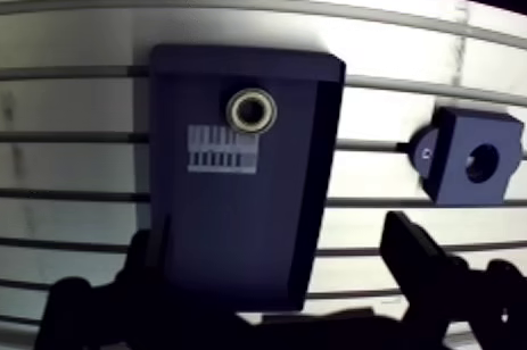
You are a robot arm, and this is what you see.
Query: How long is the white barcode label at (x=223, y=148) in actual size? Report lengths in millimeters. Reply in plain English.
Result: Approximately 52 mm.
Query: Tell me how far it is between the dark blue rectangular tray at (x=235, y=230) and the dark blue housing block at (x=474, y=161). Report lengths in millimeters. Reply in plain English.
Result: My estimate is 215 mm.
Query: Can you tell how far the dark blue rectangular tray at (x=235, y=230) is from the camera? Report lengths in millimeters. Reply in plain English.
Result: It's roughly 343 mm from the lens.
